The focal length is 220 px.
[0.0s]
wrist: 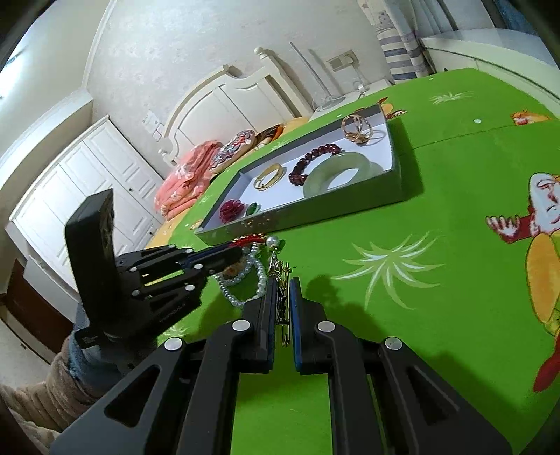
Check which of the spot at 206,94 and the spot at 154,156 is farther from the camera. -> spot at 154,156
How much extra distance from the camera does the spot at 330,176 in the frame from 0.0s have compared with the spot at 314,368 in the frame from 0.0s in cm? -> 17
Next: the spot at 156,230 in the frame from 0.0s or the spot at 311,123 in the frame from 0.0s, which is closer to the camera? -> spot at 311,123 in the frame from 0.0s
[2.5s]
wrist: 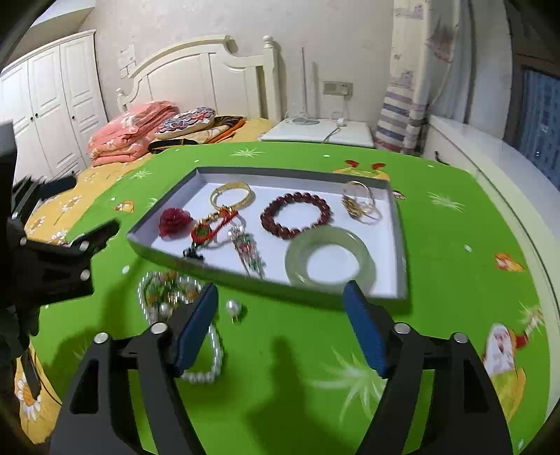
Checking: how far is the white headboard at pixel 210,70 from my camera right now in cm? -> 107
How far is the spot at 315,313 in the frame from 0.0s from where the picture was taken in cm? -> 9
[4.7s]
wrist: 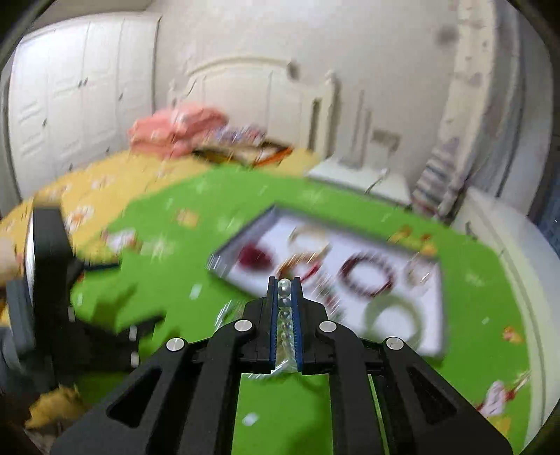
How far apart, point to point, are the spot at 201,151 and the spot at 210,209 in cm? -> 95
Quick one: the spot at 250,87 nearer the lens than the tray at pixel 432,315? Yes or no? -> no
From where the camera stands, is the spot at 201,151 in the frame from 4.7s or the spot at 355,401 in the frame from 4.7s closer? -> spot at 355,401 in the frame from 4.7s
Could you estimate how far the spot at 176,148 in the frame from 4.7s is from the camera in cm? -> 117
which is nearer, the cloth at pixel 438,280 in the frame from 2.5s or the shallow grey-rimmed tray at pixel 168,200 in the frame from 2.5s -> cloth
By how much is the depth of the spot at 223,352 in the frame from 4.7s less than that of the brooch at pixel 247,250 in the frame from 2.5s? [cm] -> 15
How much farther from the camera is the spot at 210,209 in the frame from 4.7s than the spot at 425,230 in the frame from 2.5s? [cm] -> 17
